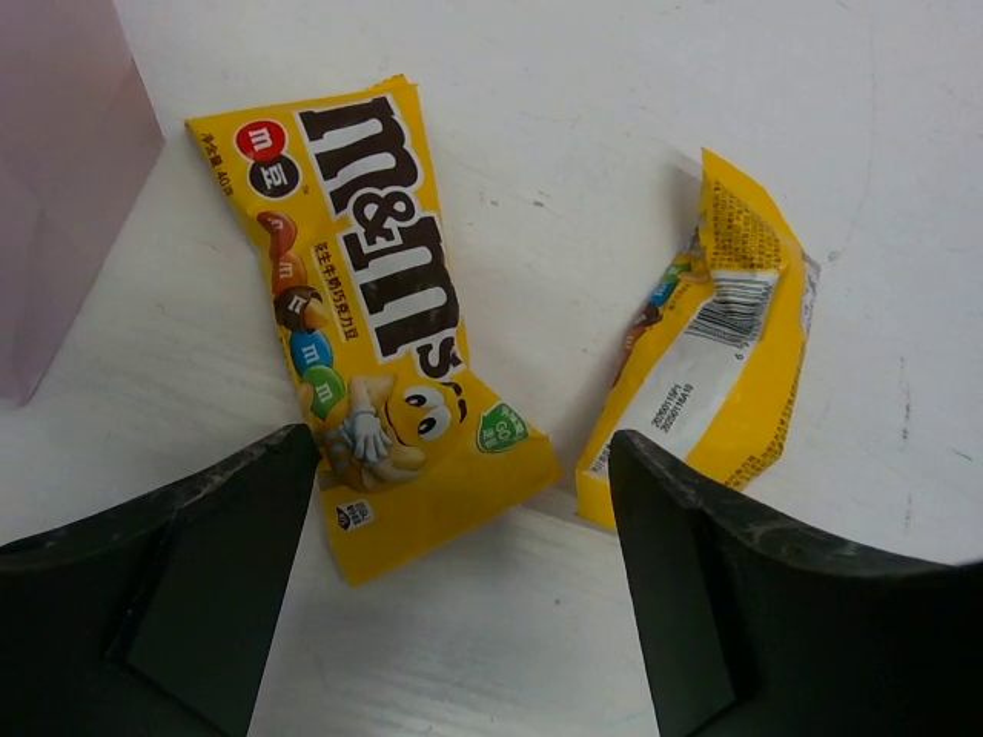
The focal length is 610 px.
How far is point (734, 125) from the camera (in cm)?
22.8
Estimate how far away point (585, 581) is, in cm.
18.4
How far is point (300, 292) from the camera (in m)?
0.150
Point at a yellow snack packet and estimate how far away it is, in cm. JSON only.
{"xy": [329, 183], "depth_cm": 15.6}
